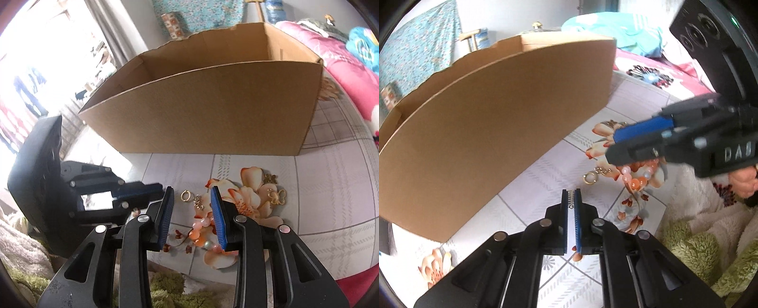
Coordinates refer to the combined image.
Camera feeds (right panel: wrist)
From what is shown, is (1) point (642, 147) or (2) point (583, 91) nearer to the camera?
(1) point (642, 147)

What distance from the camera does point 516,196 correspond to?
13.3 centimetres

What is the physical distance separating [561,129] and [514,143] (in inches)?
2.48

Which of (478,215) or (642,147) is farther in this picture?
(478,215)

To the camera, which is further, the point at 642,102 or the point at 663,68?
the point at 663,68

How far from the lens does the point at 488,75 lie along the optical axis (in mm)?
61

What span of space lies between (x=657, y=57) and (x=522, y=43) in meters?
0.608

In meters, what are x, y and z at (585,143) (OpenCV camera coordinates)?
(0.020, -0.020, 0.173)

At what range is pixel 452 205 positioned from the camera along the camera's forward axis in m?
0.089

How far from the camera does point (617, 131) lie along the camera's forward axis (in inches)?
5.01

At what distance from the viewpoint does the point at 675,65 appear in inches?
15.78

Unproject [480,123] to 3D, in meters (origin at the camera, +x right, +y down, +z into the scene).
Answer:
(-0.056, -0.023, 0.077)

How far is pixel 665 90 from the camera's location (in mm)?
251

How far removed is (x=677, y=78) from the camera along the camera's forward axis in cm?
27.8

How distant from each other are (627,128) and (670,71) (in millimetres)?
439

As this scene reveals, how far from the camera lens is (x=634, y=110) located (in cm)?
21.0

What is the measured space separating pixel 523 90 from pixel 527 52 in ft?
0.091
